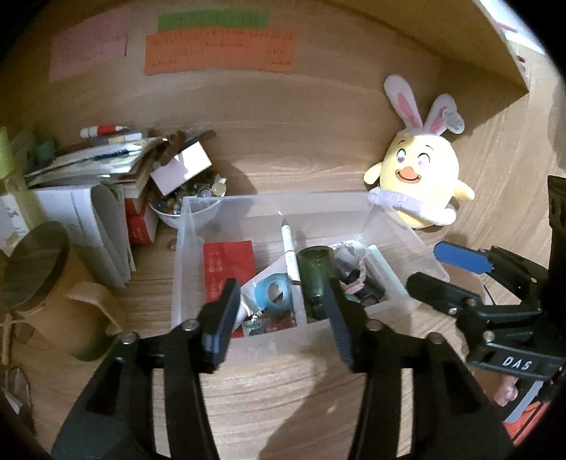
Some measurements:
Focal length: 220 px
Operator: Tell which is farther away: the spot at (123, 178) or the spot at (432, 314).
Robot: spot at (432, 314)
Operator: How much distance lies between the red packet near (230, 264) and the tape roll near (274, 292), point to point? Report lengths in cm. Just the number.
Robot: 5.6
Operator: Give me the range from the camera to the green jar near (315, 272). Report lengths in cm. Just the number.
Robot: 21.3
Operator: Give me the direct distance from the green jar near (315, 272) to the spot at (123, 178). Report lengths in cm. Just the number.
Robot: 22.1
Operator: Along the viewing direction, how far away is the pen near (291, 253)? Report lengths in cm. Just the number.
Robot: 22.5
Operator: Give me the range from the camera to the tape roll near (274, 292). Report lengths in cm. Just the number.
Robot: 20.6
